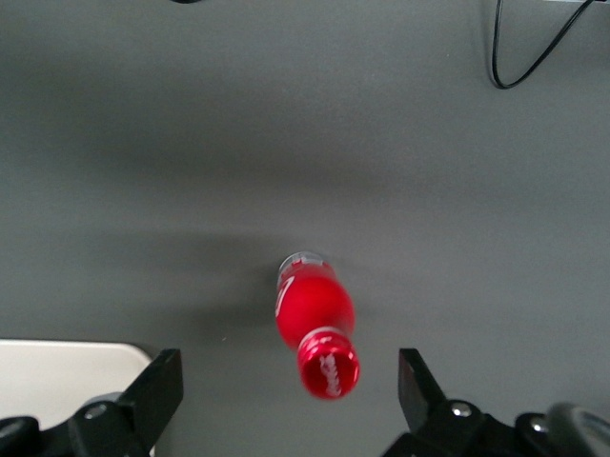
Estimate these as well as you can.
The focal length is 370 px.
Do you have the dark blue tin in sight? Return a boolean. False
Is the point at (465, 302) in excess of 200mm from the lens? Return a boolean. True
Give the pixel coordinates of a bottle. (315, 322)
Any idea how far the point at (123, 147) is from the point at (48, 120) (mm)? Straight line: 65mm.
